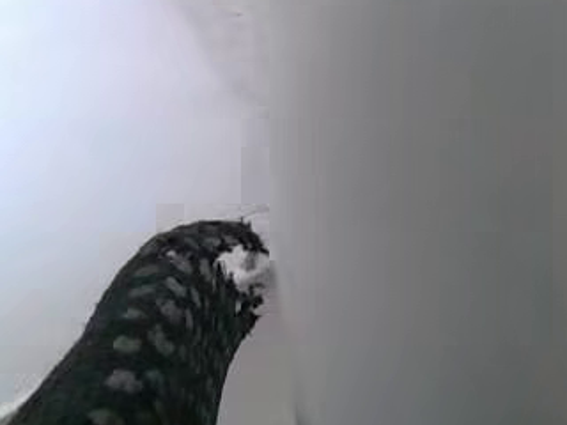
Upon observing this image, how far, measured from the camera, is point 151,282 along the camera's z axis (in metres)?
0.08

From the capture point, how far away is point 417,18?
50 mm

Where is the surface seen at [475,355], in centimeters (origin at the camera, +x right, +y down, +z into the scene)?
(1.5, 1.1, 5.5)

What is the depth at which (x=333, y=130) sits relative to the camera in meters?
0.06

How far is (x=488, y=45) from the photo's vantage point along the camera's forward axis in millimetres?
50

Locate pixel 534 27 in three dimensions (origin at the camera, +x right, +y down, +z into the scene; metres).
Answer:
(0.018, -0.013, 0.049)

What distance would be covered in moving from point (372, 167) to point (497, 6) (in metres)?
0.01

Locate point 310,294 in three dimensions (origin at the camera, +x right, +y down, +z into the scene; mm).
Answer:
(2, 7, 60)

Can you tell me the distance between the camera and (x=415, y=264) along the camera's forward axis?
5.5 cm

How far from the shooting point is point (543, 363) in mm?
54

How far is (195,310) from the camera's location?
76 millimetres

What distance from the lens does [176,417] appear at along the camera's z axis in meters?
0.07

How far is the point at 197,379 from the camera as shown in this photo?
0.07 meters
